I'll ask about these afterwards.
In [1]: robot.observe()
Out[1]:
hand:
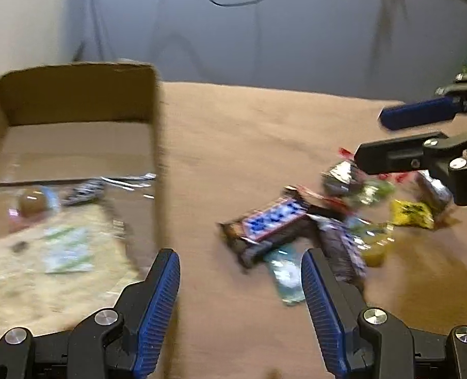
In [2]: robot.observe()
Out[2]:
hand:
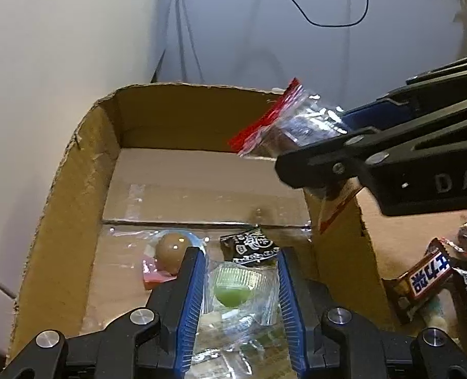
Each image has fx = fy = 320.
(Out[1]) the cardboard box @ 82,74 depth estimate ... 25 cm.
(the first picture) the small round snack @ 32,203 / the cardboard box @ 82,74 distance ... 12 cm.
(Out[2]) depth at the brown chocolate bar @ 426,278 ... 19 cm.
